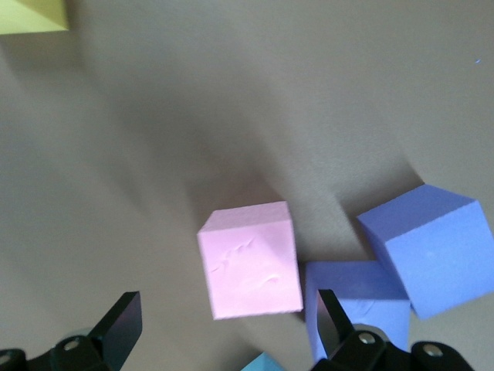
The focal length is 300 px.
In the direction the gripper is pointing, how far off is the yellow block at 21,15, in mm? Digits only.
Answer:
64
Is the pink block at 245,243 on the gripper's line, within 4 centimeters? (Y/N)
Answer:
Y.
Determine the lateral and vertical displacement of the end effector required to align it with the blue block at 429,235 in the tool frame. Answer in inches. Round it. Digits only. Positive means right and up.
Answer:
[5, 1]
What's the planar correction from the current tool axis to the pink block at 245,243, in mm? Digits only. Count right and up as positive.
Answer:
[9, 21]
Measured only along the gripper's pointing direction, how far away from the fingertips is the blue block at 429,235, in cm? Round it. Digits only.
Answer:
2
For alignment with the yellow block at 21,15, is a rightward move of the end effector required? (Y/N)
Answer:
N.
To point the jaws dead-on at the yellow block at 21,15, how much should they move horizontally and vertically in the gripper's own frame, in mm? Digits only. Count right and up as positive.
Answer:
[-146, 172]
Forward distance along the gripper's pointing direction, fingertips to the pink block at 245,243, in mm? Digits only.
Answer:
28
